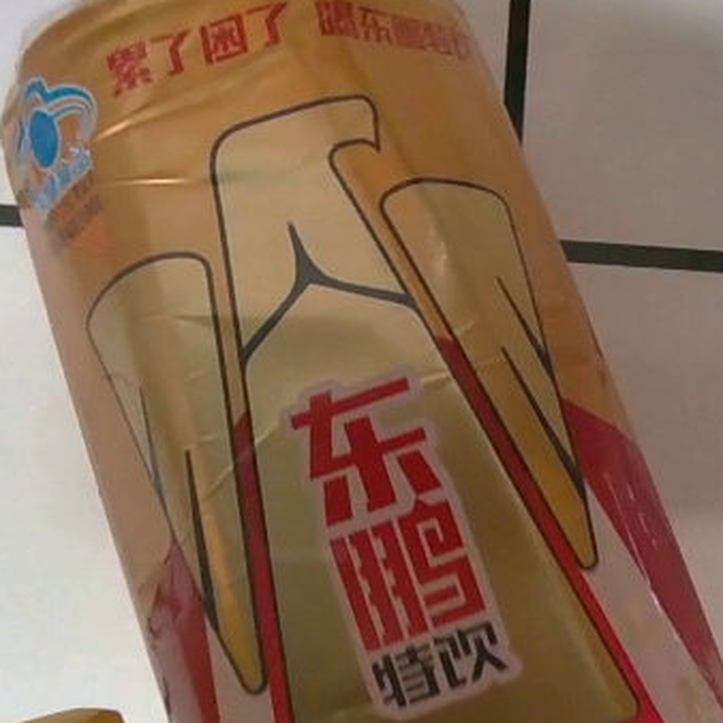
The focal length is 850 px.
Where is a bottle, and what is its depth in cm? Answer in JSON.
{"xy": [420, 610], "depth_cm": 8.5}
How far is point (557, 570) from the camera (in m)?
0.087
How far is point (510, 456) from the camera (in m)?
0.088
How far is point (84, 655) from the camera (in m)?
0.149
